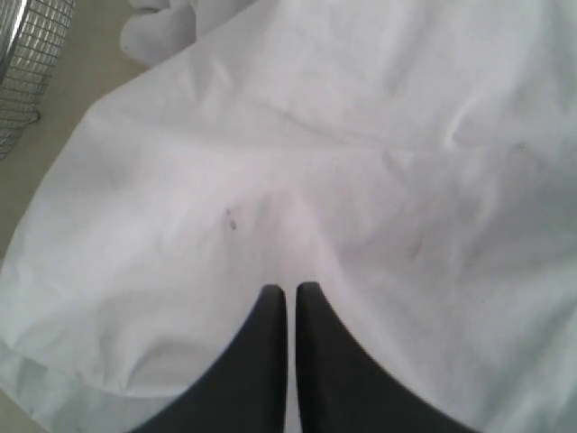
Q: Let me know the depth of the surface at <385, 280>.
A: Around 220 mm
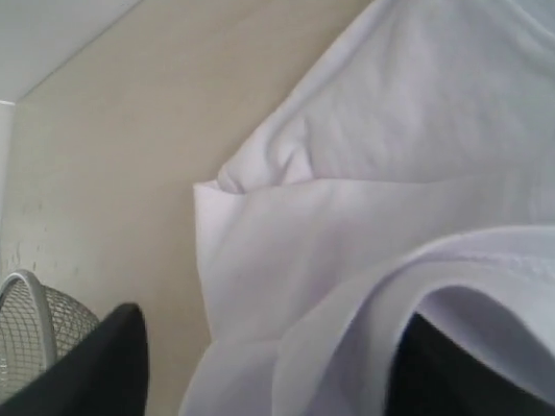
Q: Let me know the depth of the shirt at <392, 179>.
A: Around 186 mm
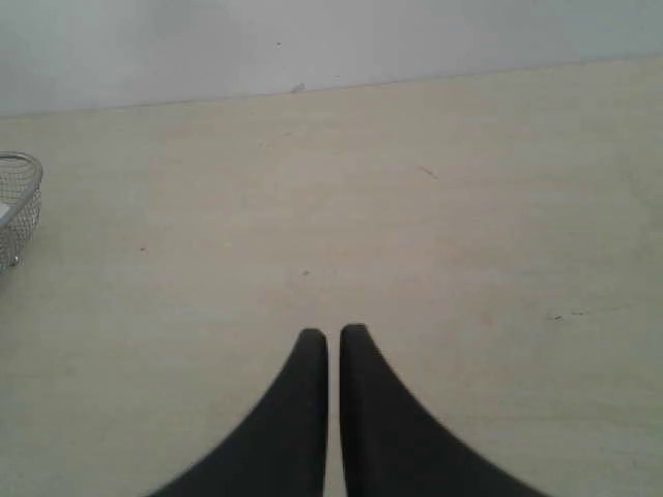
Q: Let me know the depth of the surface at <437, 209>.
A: Around 457 mm
